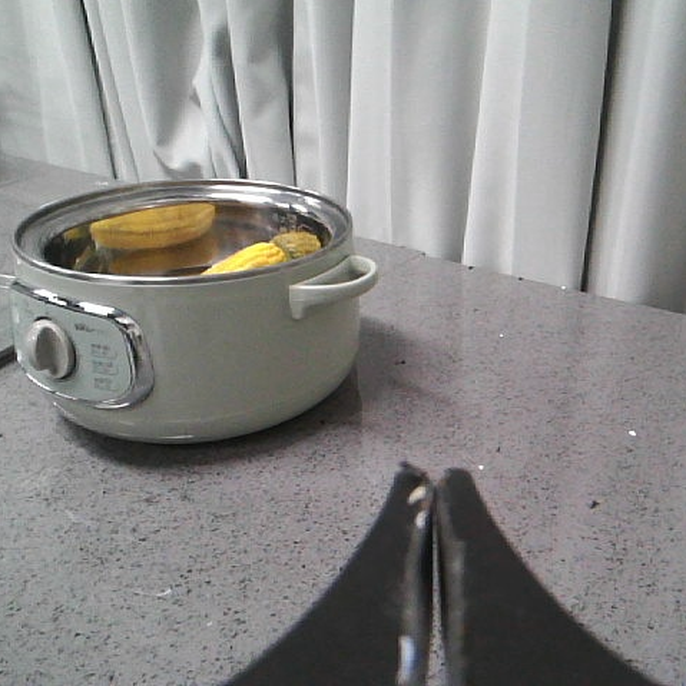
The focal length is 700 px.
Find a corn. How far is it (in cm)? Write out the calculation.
Position in the image: (166, 226)
Endpoints: (93, 237), (212, 220)
Span in the image = √((212 - 93)² + (237 - 220)²) = 120 px
Actual span ≈ 9.9 cm
Depth = focal length · actual span / span in the image = 700 · 9.9 / 120 = 57.8 cm
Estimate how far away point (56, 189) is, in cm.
105.8
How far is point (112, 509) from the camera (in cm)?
43.9
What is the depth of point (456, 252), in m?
0.872
